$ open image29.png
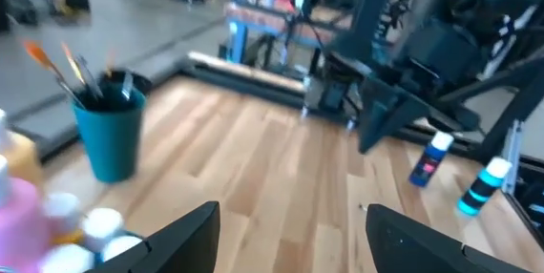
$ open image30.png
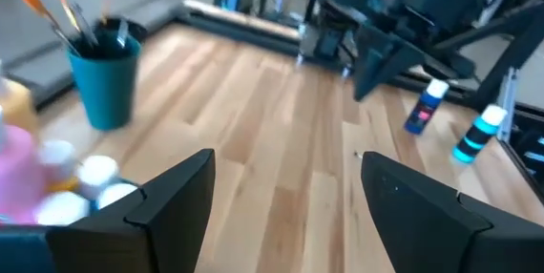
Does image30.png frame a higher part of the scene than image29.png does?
No
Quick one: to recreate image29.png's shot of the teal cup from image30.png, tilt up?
Yes
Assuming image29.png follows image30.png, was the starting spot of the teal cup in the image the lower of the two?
No
